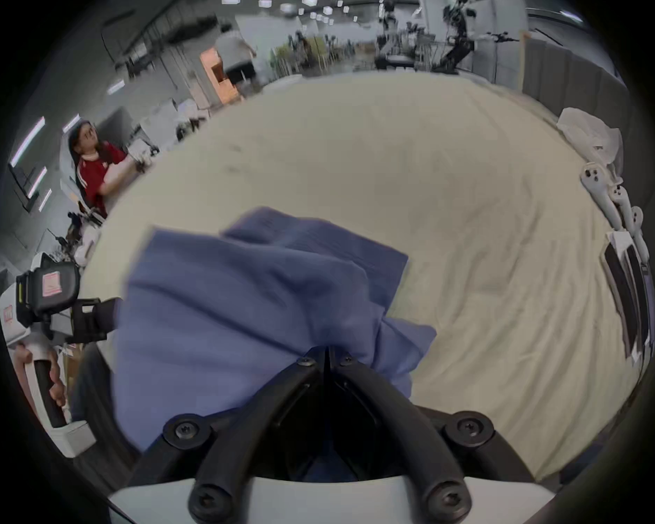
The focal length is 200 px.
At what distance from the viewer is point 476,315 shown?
11.2 centimetres

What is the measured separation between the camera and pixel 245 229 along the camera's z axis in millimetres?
191

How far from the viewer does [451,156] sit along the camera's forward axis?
0.200 meters

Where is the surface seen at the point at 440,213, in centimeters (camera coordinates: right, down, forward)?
(10.5, -4.5, 16.1)

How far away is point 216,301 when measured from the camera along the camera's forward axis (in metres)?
0.147

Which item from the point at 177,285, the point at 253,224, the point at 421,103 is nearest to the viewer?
the point at 177,285

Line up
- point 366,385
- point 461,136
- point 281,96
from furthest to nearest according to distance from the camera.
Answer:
point 281,96 > point 461,136 > point 366,385

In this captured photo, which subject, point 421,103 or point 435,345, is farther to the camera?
point 421,103

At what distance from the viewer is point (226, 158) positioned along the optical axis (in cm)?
32.3

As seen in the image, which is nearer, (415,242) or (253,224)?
(415,242)

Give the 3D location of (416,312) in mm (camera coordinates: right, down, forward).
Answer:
(61, 35, 126)

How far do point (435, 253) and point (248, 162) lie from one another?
0.304m

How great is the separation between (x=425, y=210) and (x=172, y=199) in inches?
17.05

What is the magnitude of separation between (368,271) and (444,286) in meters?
0.060

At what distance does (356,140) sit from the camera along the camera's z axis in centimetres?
25.2

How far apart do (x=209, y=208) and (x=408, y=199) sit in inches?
10.10

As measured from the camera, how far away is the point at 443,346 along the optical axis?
0.360 ft

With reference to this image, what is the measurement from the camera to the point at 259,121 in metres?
0.405

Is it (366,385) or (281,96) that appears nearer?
(366,385)

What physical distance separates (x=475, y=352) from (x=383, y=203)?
150mm

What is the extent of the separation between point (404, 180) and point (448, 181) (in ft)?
0.170

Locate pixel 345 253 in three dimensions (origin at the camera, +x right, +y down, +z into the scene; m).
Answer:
(0.015, -0.007, 0.161)

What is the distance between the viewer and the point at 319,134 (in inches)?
11.15
